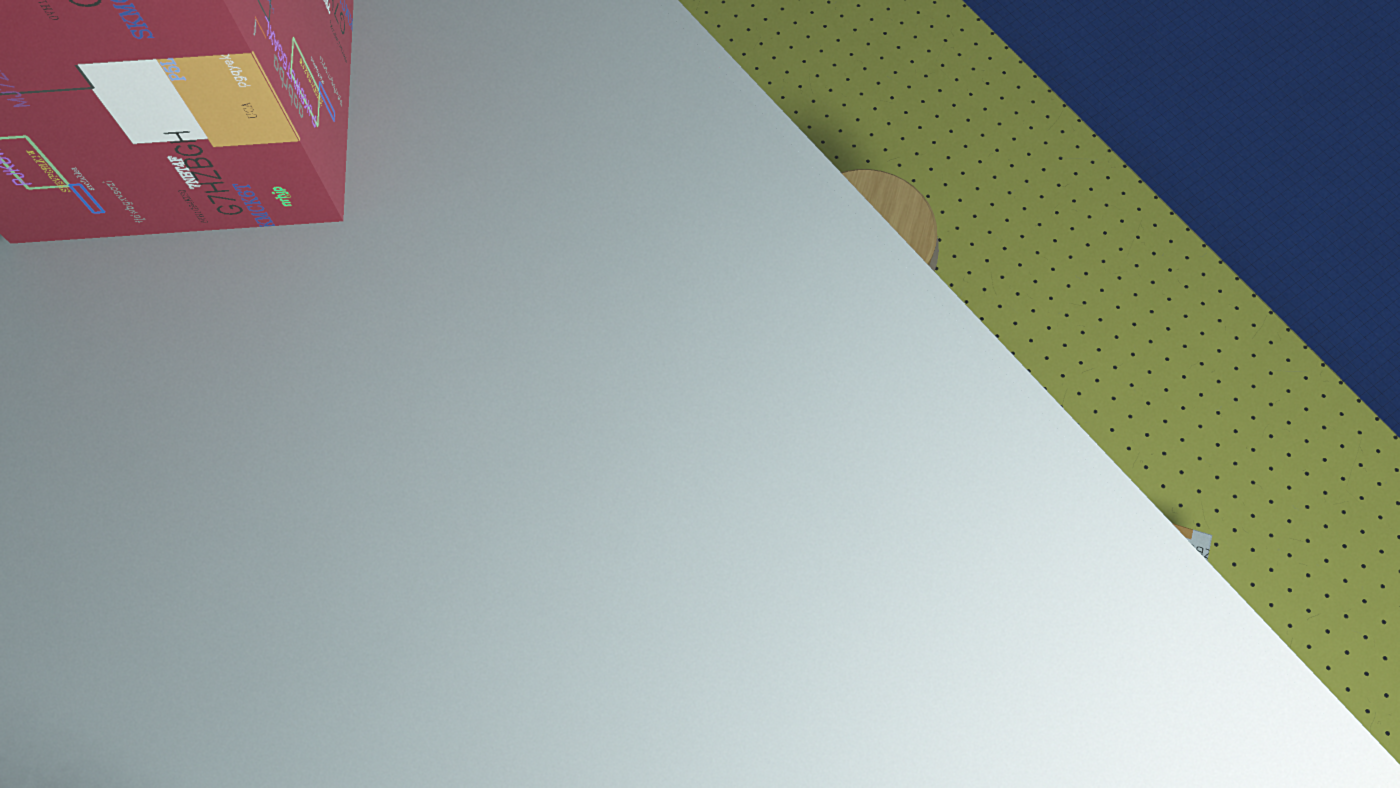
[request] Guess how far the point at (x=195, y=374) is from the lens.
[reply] about 27.9 cm
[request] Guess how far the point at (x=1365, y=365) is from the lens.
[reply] about 151.1 cm
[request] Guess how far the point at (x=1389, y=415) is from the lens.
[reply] about 148.7 cm
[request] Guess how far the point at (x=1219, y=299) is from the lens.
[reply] about 88.5 cm
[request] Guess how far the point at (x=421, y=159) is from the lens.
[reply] about 29.8 cm
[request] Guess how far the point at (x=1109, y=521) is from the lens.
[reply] about 26.2 cm
